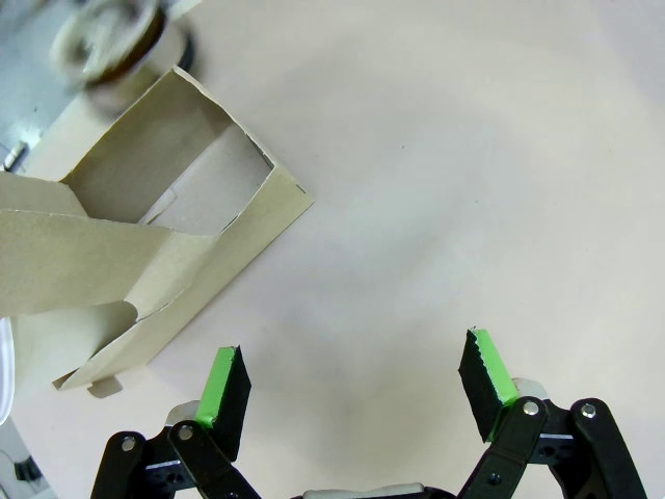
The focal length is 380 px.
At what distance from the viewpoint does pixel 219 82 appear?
26.1 centimetres

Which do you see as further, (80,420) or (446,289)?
(80,420)

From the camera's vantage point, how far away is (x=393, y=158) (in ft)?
0.782

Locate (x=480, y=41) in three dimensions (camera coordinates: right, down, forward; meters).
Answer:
(0.110, -0.159, 0.233)

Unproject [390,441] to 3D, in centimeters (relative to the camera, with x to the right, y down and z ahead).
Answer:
(3.8, 12.4, 22.8)

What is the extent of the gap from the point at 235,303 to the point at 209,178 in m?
0.090

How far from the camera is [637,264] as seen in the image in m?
0.208

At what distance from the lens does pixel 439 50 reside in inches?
9.36

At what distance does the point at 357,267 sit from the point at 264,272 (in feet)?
0.203

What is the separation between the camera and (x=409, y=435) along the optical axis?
22.6 cm

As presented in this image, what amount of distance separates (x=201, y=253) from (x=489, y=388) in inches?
5.32

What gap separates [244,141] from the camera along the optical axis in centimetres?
25.4

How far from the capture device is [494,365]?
11.1 cm

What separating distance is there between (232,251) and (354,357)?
102 millimetres

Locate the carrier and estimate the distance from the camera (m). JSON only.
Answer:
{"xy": [157, 239], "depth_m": 0.135}

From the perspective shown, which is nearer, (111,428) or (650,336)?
(650,336)

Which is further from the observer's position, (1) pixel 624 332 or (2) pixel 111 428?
(2) pixel 111 428

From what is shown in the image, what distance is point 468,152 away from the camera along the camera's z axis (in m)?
0.231
